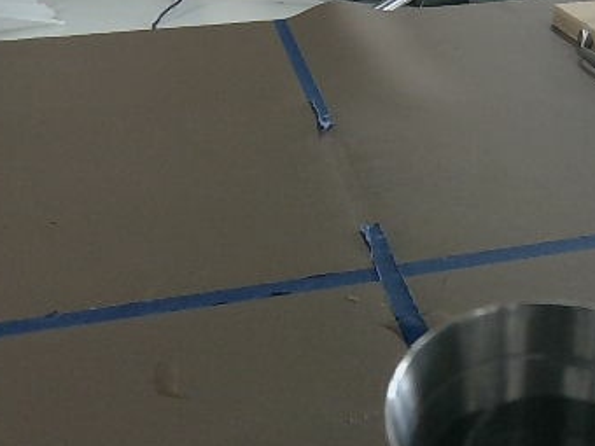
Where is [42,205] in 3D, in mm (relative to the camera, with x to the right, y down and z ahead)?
(-125, -9, 422)

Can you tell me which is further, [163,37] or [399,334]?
[163,37]

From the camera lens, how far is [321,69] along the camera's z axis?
0.577 metres

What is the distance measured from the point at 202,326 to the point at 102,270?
0.212ft

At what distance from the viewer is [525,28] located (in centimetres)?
63.4

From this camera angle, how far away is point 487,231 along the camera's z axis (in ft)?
1.204

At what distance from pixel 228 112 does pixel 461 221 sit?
0.636 feet

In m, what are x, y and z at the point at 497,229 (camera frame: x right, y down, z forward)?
(0.092, 0.003, 0.366)

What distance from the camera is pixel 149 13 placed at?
1.128m

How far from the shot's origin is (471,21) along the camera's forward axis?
656 millimetres

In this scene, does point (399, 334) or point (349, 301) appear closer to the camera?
point (399, 334)

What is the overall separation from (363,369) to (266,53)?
373mm

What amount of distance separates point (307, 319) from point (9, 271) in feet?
0.450

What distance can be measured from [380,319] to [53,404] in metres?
0.119

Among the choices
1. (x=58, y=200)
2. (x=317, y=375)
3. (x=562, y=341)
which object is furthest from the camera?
(x=58, y=200)

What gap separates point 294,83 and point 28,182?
0.190 meters

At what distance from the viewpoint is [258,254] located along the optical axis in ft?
1.198

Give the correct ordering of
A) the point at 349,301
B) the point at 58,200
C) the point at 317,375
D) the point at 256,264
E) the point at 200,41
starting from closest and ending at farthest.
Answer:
the point at 317,375, the point at 349,301, the point at 256,264, the point at 58,200, the point at 200,41

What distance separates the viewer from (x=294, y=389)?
28.7 centimetres

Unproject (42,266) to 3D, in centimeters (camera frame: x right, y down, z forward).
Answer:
(-10.9, 1.9, 37.1)

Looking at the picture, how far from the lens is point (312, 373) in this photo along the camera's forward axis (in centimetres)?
29.3

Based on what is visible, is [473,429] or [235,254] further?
[235,254]

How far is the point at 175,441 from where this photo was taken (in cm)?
27.1
